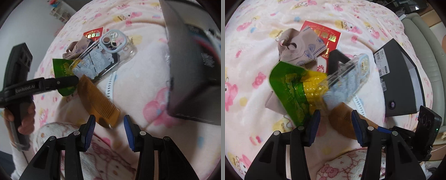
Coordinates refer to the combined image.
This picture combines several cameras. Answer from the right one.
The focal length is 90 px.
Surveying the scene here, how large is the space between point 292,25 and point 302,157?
0.812 ft

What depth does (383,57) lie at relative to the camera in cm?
23.3

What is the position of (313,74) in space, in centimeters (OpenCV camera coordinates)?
(-2.9, -2.2, 11.3)

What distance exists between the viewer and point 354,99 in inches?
6.99

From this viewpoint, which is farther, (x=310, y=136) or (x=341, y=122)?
(x=341, y=122)

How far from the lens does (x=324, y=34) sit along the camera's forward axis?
14.7 cm

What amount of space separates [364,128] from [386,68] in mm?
220

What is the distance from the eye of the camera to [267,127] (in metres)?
0.101

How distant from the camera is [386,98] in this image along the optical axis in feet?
0.706

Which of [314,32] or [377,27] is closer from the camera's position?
[314,32]

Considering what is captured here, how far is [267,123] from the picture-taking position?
0.102m

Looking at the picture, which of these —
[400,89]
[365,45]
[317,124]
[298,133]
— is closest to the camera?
[298,133]

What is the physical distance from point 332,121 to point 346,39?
20.2 cm

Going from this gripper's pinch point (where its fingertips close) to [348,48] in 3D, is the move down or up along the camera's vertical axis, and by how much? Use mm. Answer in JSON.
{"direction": "up", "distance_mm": 144}

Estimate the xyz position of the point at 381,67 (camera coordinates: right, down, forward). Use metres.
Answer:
(0.150, -0.077, 0.241)

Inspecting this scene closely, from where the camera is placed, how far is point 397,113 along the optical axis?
17.9cm

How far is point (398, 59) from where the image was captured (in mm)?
181

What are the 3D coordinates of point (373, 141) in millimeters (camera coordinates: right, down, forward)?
(34, 44, 60)

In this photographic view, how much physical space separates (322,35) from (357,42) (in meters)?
0.125

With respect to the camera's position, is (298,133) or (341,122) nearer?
(298,133)

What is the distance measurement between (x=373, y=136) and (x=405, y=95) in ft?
0.574

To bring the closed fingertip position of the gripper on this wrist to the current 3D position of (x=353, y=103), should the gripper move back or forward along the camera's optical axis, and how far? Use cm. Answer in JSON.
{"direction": "forward", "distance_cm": 4.5}

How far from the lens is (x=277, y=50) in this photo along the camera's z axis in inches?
5.24

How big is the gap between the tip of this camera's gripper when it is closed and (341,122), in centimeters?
1.8

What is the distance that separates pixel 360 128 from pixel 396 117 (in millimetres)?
263

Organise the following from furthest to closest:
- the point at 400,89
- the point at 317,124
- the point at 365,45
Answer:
the point at 365,45 > the point at 400,89 > the point at 317,124

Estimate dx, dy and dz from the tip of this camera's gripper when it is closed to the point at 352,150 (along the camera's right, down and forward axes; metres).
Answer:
(0.037, 0.089, 0.011)
